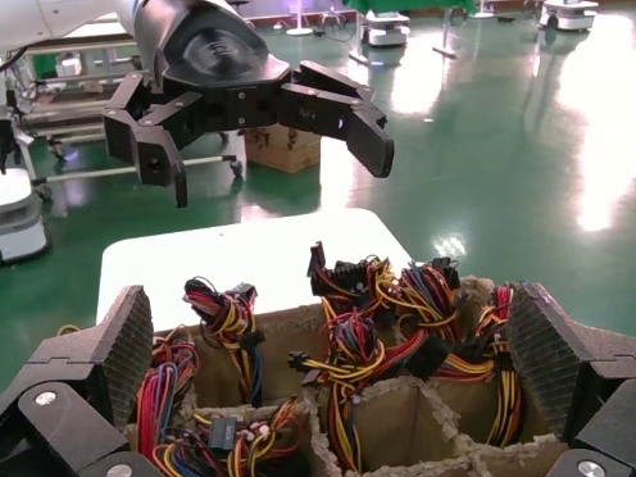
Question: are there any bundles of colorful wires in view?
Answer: yes, there are several bundles of colorful wires.

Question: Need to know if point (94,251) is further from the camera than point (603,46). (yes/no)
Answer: no

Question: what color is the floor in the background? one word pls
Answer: green

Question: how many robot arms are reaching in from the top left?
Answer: there's one robot arm reaching in from the top left.

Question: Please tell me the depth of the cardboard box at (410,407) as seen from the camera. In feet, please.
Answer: 1.4

